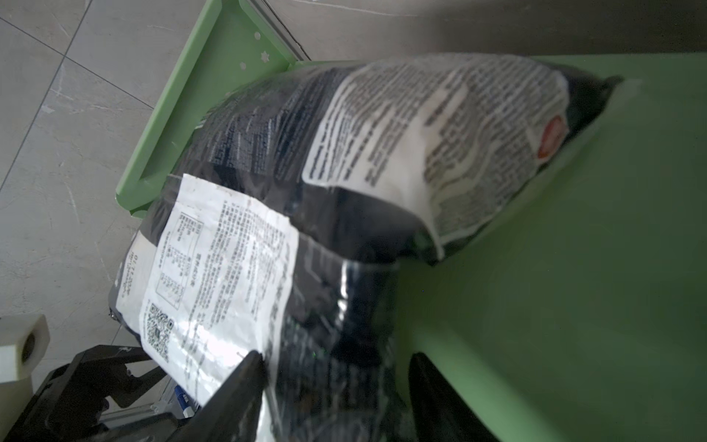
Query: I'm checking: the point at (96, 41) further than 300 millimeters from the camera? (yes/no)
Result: yes
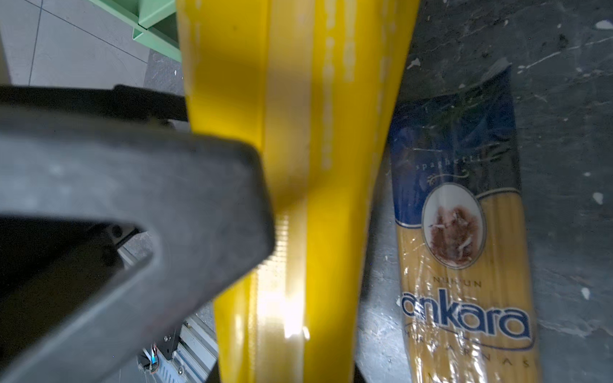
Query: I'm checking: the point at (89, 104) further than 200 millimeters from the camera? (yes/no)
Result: no
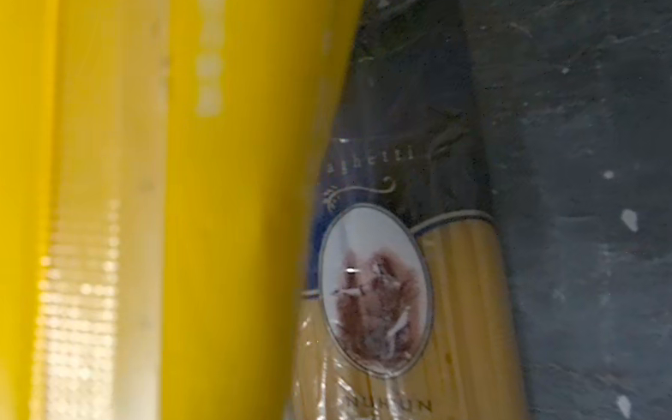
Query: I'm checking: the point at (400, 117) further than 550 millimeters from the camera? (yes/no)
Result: no
